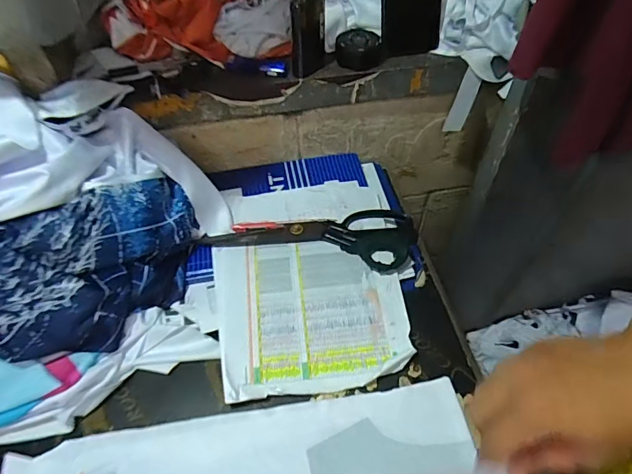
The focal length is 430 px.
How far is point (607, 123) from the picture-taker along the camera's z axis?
53.7cm

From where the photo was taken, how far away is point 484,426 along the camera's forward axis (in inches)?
12.45

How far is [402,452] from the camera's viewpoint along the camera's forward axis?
0.438 m

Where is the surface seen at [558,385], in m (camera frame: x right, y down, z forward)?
(0.158, 0.097, 0.283)

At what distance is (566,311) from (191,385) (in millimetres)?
965

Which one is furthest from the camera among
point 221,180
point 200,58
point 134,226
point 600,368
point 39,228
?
point 221,180

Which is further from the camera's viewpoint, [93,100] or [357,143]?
[357,143]

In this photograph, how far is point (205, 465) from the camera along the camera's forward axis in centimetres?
43.4

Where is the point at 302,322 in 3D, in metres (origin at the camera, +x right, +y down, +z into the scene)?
(-0.016, 0.101, 0.515)

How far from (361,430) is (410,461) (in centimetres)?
5.6

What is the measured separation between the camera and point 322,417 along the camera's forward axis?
18.17 inches

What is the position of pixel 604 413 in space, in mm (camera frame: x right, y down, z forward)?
(180, 110, 271)

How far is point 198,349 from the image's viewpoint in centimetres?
50.2

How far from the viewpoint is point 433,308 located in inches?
21.38

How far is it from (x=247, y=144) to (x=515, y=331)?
835 mm

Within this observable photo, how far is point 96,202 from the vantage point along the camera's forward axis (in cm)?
46.2

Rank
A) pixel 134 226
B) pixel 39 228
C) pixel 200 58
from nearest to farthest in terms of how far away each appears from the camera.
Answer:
1. pixel 39 228
2. pixel 134 226
3. pixel 200 58

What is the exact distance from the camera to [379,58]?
1.838ft

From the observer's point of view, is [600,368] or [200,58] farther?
[200,58]

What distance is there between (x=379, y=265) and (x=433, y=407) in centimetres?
17.4

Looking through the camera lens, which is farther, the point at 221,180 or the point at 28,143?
the point at 221,180

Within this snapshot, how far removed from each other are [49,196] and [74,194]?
2.8cm

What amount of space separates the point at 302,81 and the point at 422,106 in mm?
190
